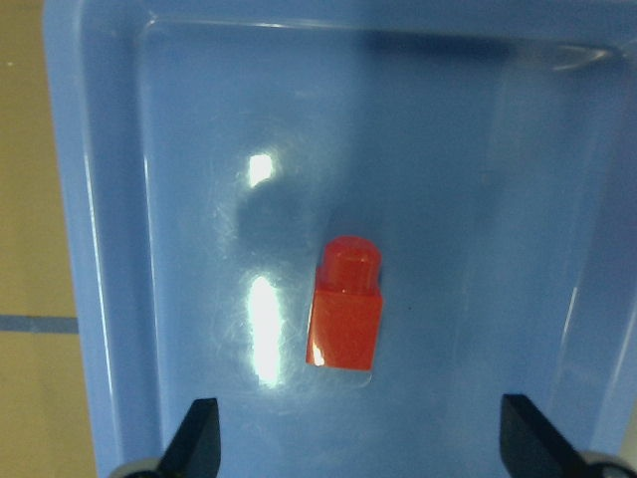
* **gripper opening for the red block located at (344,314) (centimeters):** 3
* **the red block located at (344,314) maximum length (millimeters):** 61
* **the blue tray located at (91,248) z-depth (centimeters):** 20
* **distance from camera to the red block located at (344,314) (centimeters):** 20
